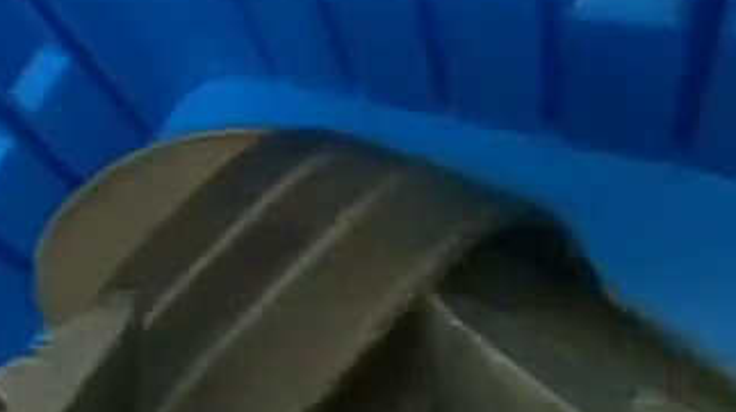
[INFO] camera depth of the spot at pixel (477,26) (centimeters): 20
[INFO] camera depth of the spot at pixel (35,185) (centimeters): 23
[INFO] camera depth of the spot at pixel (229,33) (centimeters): 25
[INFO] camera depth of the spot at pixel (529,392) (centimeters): 8
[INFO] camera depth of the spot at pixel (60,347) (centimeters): 8
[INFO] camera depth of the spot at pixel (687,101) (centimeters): 20
